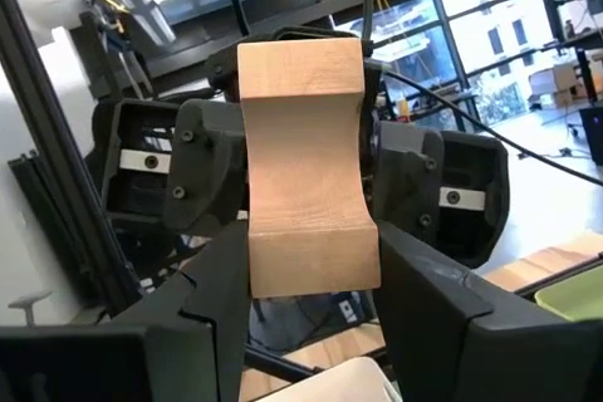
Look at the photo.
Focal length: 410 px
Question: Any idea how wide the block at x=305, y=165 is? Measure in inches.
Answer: 1.1 inches

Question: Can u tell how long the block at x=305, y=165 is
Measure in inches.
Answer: 2.4 inches

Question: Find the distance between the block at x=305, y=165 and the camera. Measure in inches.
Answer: 4.2 inches

